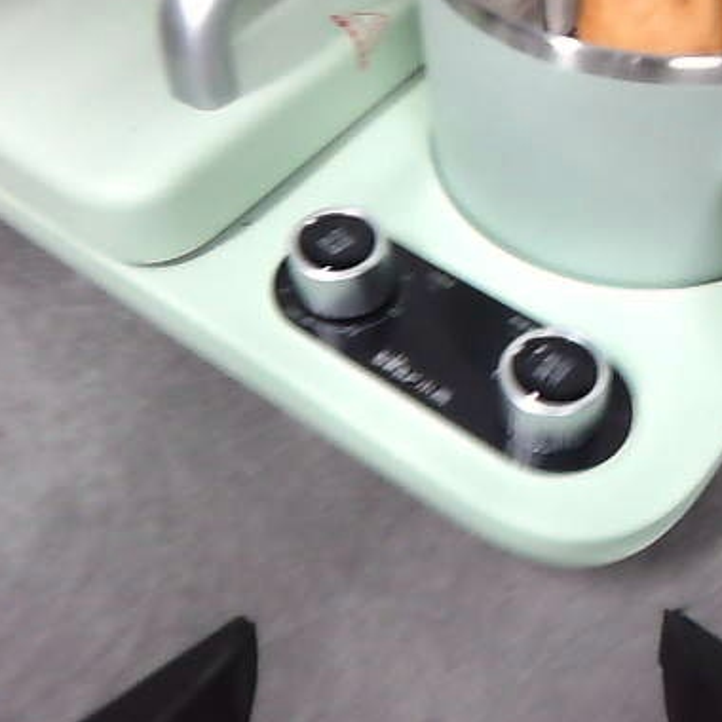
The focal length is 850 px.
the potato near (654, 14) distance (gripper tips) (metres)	0.272
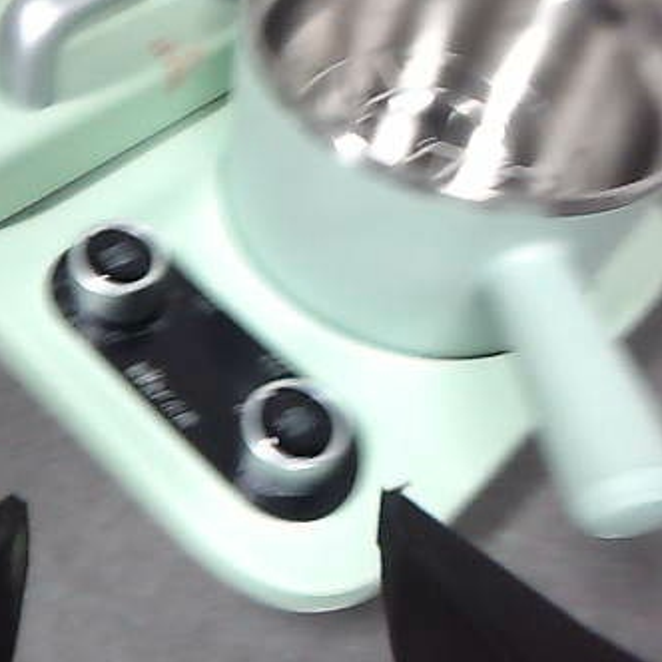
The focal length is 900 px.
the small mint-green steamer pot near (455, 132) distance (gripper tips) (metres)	0.278
